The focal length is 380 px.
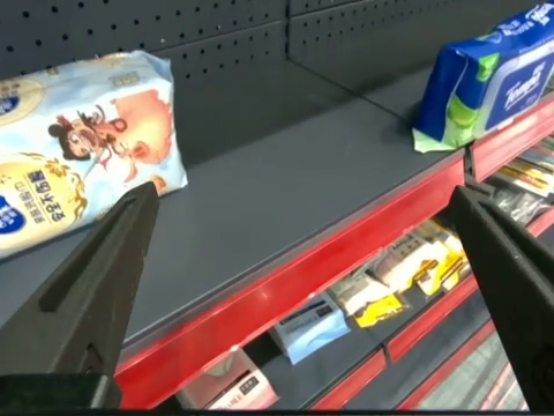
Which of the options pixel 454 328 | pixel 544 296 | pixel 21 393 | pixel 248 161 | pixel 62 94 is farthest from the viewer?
pixel 454 328

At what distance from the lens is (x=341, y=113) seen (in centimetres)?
43.7

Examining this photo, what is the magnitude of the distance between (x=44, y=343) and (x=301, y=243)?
227 millimetres

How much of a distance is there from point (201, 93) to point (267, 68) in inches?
4.32

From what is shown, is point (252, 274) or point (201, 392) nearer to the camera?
point (252, 274)

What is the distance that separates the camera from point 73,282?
91 millimetres

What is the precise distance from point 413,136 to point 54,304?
37.5cm

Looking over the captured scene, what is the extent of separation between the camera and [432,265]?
2.352 feet

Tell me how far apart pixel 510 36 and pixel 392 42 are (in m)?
0.296

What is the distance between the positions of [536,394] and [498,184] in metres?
0.910

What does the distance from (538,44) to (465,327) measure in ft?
2.939

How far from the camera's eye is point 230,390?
1.865ft

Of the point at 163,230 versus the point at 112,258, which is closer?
the point at 112,258

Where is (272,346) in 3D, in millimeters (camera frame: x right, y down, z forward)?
(-7, 237, 650)

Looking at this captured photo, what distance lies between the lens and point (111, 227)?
10.9 centimetres

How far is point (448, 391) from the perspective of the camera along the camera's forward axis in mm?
997

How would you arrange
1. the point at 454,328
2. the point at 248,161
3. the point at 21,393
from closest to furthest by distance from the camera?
the point at 21,393 < the point at 248,161 < the point at 454,328

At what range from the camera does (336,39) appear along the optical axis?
23.68 inches

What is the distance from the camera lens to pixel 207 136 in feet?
1.328

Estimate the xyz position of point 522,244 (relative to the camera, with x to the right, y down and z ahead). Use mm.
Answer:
(66, 10, 102)

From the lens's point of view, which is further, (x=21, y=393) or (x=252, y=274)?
(x=252, y=274)

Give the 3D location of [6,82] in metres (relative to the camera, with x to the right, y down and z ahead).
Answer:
(-0.190, -0.088, 0.267)

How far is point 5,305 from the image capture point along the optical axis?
0.264 meters
